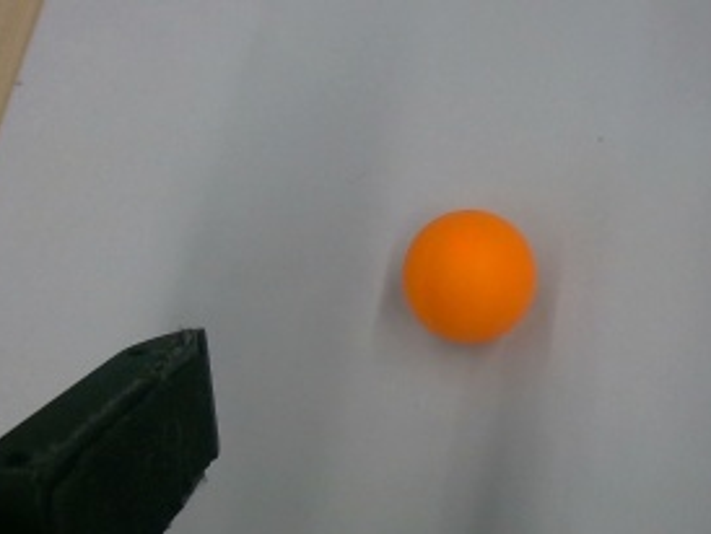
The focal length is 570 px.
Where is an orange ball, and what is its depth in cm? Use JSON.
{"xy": [470, 257], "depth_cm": 15.8}
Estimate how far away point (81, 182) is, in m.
0.236
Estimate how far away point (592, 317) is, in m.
0.188
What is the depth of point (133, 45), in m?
0.249
